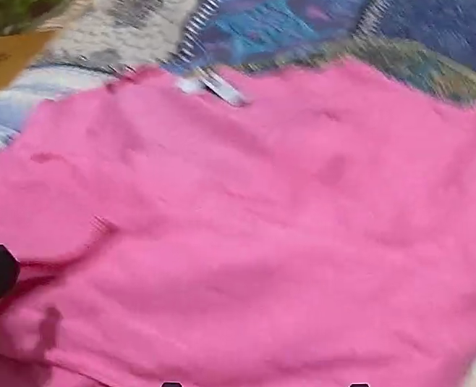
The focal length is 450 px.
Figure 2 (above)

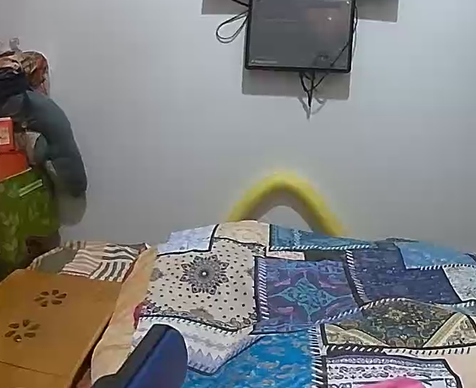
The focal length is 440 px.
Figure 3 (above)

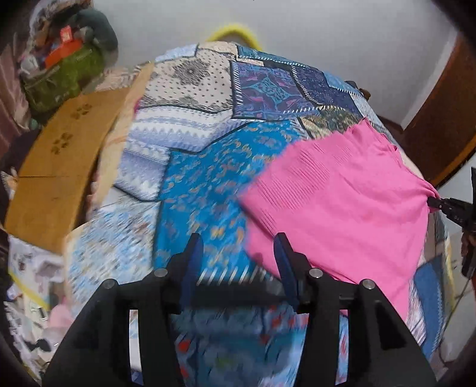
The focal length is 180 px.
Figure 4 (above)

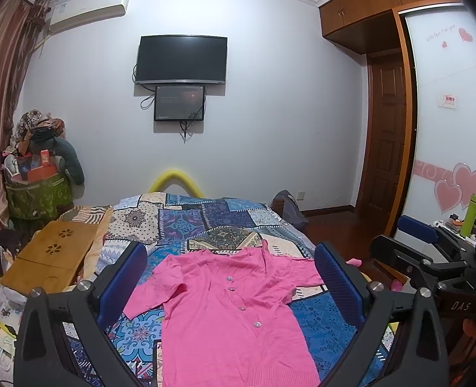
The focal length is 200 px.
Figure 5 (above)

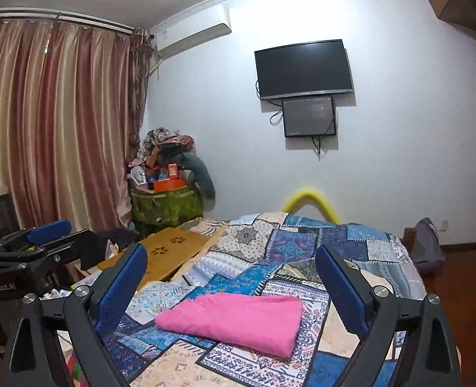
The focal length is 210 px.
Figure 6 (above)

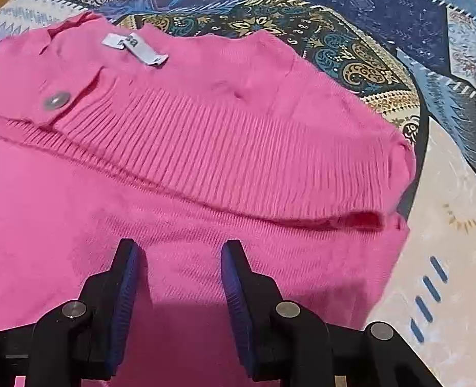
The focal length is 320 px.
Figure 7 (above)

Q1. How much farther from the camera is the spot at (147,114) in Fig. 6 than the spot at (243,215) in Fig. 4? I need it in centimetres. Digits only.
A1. 200.9

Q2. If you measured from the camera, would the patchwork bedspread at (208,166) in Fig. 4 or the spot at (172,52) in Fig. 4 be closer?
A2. patchwork bedspread at (208,166) in Fig. 4

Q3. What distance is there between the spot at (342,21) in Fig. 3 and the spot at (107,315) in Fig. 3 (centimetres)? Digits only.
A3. 126.6

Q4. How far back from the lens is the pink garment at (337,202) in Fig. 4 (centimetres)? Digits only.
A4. 18.4

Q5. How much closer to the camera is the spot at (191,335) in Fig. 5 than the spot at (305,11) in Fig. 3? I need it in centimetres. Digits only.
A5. 122.2

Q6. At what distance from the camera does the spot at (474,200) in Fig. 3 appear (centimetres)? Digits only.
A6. 166.9

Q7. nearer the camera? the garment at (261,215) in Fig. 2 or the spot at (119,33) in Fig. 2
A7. garment at (261,215) in Fig. 2

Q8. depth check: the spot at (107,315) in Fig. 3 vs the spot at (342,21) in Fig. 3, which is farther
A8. spot at (342,21) in Fig. 3

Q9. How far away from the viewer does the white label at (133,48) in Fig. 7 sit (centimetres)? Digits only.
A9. 17.3

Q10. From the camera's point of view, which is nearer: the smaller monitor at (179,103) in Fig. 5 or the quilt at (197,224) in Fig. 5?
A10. quilt

